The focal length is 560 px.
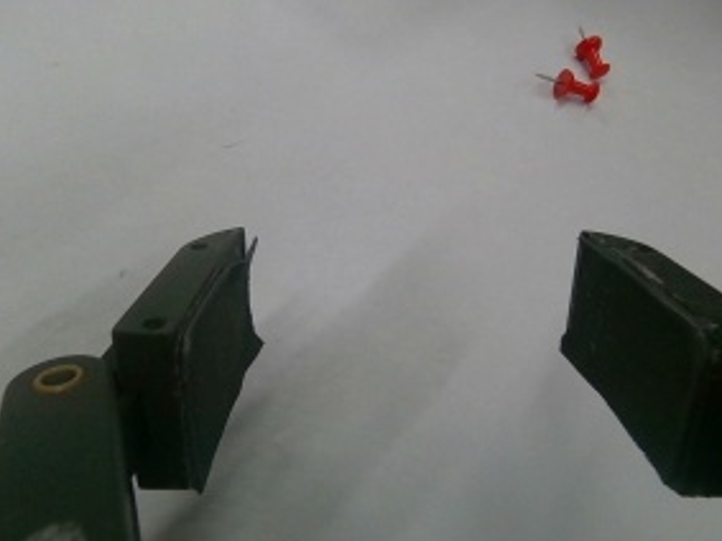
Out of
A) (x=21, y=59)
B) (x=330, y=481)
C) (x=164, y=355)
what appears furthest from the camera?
(x=21, y=59)

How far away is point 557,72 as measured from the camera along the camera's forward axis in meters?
0.194

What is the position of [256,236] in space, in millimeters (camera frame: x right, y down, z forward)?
(-26, -8, 136)

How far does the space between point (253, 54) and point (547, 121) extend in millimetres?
96

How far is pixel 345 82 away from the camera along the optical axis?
0.168 meters

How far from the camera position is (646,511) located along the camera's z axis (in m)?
0.124

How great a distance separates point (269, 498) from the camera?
0.108m

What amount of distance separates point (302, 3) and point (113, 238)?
105 mm

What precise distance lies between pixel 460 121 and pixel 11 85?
0.125m

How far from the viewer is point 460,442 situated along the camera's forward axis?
0.401 feet

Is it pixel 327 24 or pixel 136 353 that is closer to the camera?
pixel 136 353

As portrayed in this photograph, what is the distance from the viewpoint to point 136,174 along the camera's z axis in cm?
13.6

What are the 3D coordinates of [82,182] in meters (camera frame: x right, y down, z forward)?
(-0.067, -0.021, 0.132)

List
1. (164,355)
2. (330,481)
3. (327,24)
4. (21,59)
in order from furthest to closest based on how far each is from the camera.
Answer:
1. (327,24)
2. (21,59)
3. (330,481)
4. (164,355)

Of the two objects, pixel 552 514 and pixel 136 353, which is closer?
pixel 136 353

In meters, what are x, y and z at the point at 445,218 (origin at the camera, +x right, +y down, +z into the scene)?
(0.023, -0.014, 0.152)

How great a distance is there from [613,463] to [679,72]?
0.529 ft

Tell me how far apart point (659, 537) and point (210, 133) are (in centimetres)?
14.4

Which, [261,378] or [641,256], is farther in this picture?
[261,378]

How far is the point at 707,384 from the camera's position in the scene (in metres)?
0.066

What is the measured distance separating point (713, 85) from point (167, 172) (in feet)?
0.674

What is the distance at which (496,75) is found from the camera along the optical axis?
186 millimetres

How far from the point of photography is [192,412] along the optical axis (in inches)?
2.76
